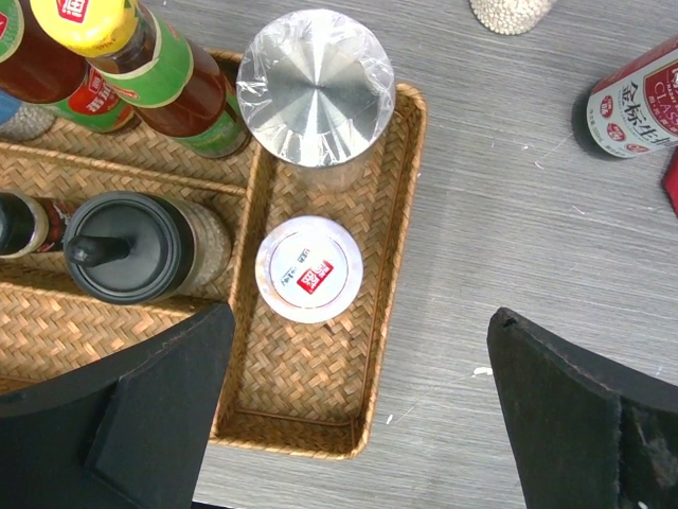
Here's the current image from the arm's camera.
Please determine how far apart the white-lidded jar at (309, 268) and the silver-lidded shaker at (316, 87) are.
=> 4.0 inches.
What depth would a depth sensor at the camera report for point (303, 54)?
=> 7.8 inches.
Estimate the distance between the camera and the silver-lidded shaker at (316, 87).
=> 7.8 inches.
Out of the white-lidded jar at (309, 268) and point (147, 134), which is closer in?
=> The white-lidded jar at (309, 268).
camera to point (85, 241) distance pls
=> 8.3 inches.
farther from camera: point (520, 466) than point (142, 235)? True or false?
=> False.
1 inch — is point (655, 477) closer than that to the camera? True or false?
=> False.
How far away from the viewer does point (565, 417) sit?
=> 3.5 inches.
